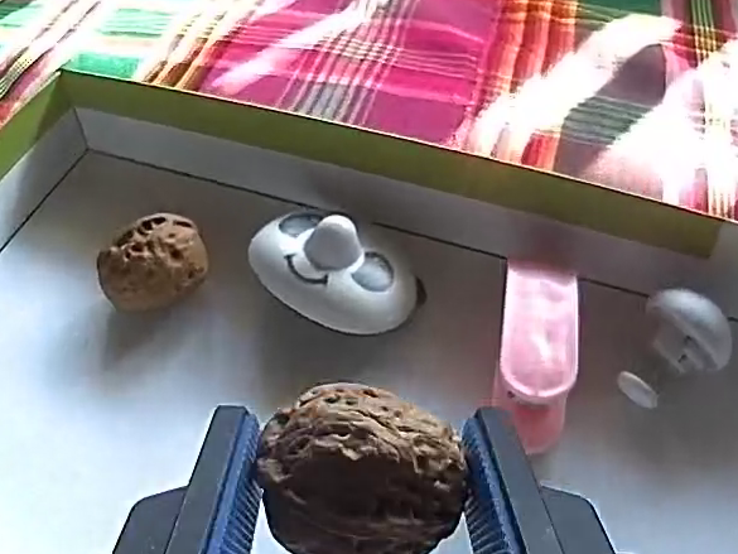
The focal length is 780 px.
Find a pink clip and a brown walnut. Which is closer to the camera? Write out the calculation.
Pink clip: at (539, 330), depth ~ 17.2 cm
Brown walnut: at (154, 260), depth ~ 19.4 cm
Comparison: 17.2 < 19.4
Closer to the camera: pink clip
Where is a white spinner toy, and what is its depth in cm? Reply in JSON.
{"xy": [334, 269], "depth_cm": 19.0}
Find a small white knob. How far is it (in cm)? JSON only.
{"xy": [681, 338], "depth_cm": 17.2}
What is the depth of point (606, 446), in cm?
17.6
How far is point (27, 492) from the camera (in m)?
0.175
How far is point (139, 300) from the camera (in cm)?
19.7
